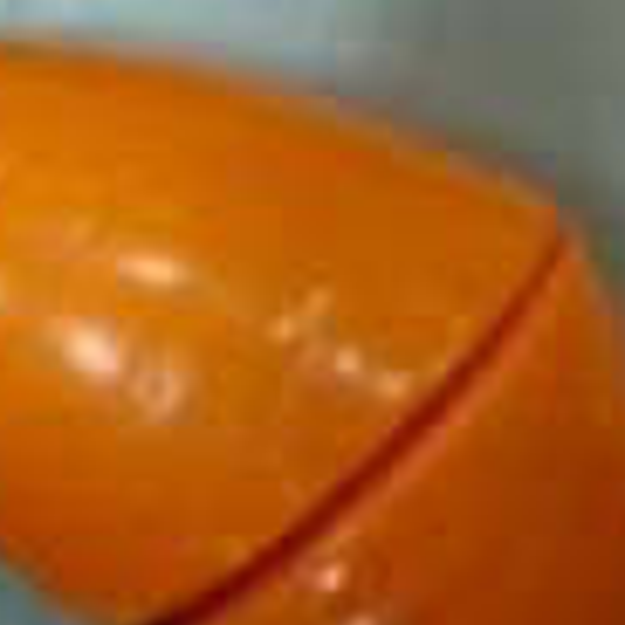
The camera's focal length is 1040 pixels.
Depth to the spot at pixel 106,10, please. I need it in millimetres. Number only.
76
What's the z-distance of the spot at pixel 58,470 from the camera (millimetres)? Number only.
50
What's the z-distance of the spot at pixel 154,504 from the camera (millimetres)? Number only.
49
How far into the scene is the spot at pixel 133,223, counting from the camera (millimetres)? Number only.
50
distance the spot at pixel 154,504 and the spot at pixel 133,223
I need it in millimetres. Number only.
13
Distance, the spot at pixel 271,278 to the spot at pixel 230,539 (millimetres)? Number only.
12
